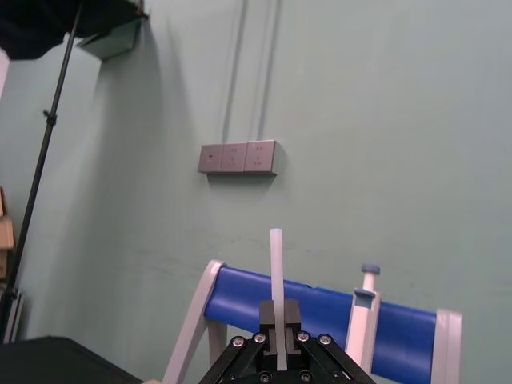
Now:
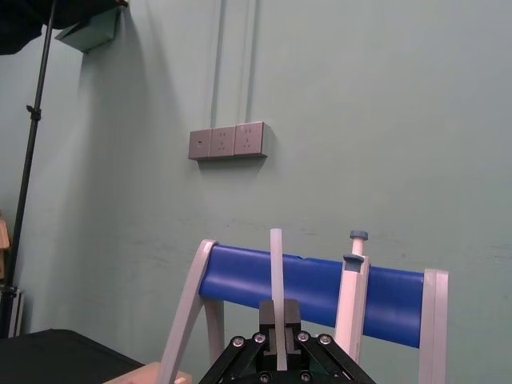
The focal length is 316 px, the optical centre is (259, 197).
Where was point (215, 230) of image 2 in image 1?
[220, 244]
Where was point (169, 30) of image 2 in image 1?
[187, 44]
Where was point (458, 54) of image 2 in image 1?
[473, 86]
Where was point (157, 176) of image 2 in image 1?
[165, 186]
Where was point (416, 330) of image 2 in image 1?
[427, 373]
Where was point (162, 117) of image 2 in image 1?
[175, 128]
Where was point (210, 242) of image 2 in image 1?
[218, 263]
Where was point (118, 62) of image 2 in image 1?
[135, 72]
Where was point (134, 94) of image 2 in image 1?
[149, 104]
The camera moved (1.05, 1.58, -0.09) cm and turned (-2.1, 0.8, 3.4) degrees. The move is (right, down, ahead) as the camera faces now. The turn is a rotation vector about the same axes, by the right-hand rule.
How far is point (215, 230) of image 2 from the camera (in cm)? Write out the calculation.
In image 1: (220, 244)
Lens distortion: small
Without the rotation = (220, 244) rotated by (2.1, -0.8, -3.4) degrees = (218, 235)
Disparity in y = 235 - 230 = 5 px, too small to triangulate
Depth by eye ≈ 94.6 cm
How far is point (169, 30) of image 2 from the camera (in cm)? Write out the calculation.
In image 1: (187, 44)
Lens distortion: small
Without the rotation = (187, 44) rotated by (2.1, -0.8, -3.4) degrees = (171, 34)
Disparity in y = 34 - 30 = 4 px, too small to triangulate
Depth by eye ≈ 118.1 cm
